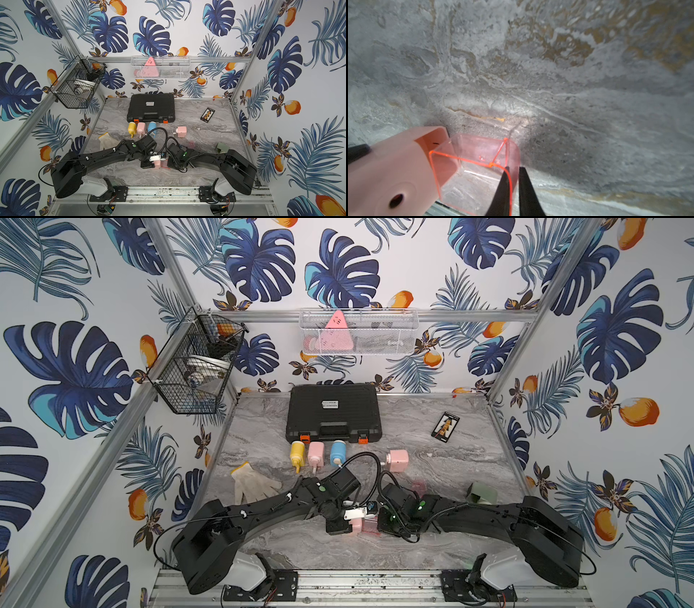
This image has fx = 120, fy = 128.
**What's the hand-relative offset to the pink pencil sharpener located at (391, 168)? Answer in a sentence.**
The hand-frame displacement from the fingertips to the pink pencil sharpener located at (391, 168) is 8.6 centimeters left, 1.5 centimeters up and 0.7 centimeters back.

